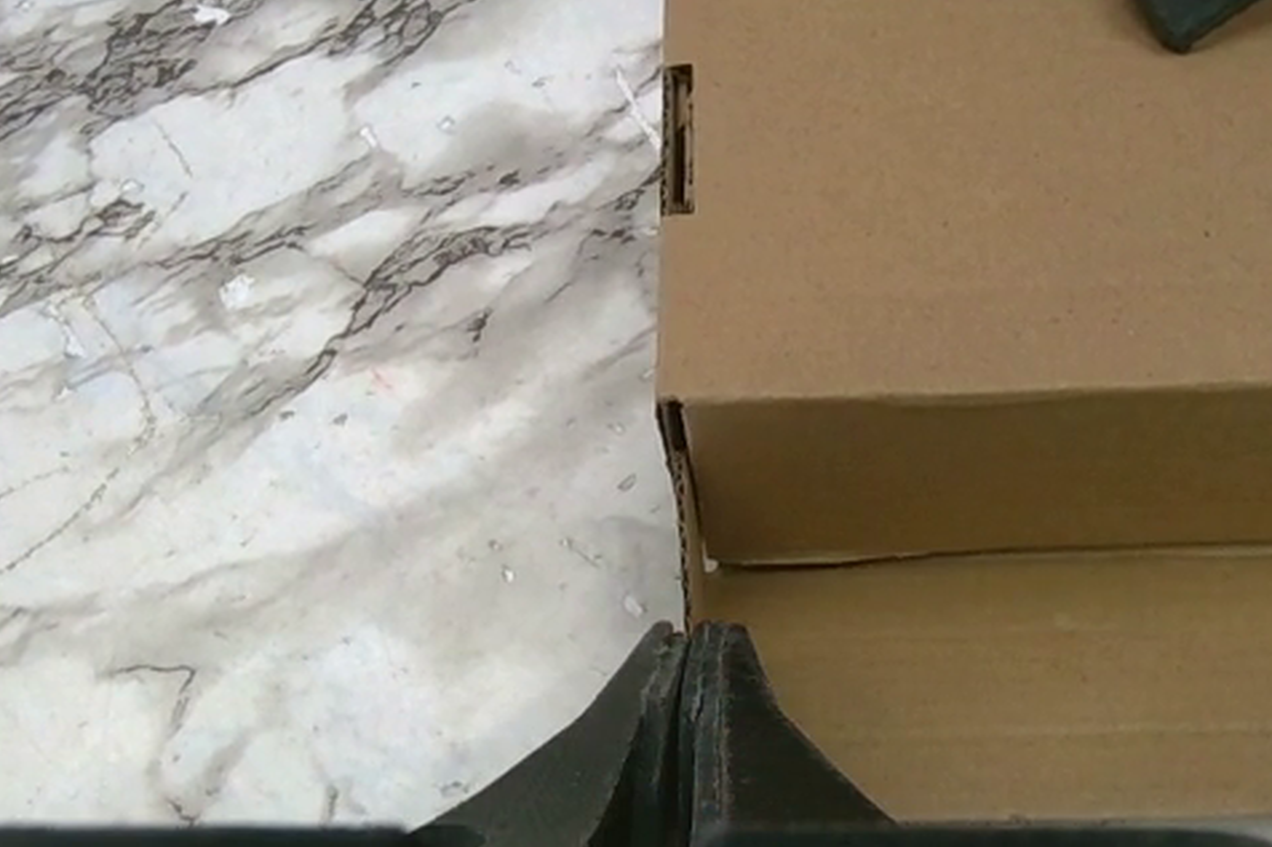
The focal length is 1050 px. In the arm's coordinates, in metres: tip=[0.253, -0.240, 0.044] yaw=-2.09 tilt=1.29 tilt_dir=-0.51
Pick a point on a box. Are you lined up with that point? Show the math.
Box: pixel (1123, 391)
Going straight down, the gripper lands at: (709, 703)
Gap right in the picture ~ 0.059 m
Gap up in the picture ~ 0.028 m
Picture right, in the arm's axes = (cos(yaw), sin(yaw)) = (cos(-2.09), sin(-2.09)) = (-0.496, -0.868)
Picture up, in the arm's axes = (-sin(yaw), cos(yaw)) = (0.868, -0.496)
Move = gap right * picture right + gap up * picture up = 0.059 * (-0.496, -0.868) + 0.028 * (0.868, -0.496) = (-0.005, -0.065) m
New position = tip + move = (0.253, -0.240) + (-0.005, -0.065) = (0.248, -0.305) m
Length of the move = sqrt((-0.005)**2 + (-0.065)**2) = 0.065 m
Lined up (within 0.02 m)? 0.065 >= 0.02, so no
